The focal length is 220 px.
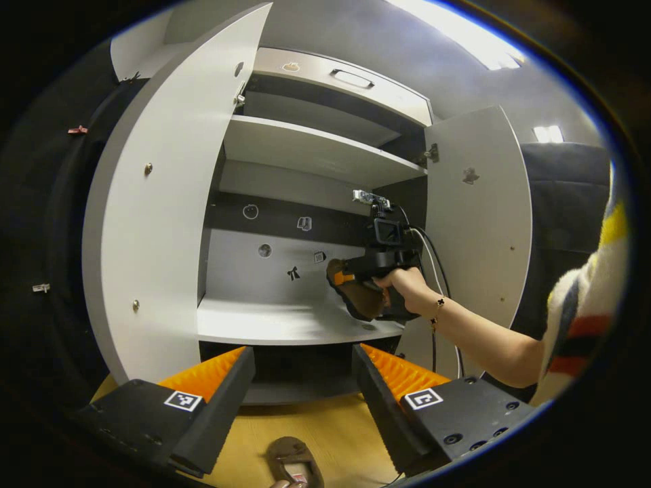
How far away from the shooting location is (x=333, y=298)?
0.694 meters

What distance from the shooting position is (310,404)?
44.7 cm

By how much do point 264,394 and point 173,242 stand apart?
1.398 ft

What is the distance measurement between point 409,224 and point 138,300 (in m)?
0.584

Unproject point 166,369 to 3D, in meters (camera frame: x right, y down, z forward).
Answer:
(-0.159, 0.149, 0.141)

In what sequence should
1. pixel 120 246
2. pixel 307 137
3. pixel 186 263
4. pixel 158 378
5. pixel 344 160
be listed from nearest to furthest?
pixel 120 246 → pixel 158 378 → pixel 186 263 → pixel 307 137 → pixel 344 160

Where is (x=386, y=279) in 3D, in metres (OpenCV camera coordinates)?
(0.107, 0.070, 0.364)

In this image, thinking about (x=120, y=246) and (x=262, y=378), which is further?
(x=262, y=378)

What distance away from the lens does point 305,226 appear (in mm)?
650

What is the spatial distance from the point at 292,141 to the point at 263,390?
0.642 metres

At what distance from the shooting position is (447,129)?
41.3 centimetres

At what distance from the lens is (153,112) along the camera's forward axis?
74 mm

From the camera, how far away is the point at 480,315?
31.6cm

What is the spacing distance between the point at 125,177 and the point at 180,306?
8.27 inches

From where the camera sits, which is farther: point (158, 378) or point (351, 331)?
point (351, 331)

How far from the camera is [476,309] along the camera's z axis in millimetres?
328

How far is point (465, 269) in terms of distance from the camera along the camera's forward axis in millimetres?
373
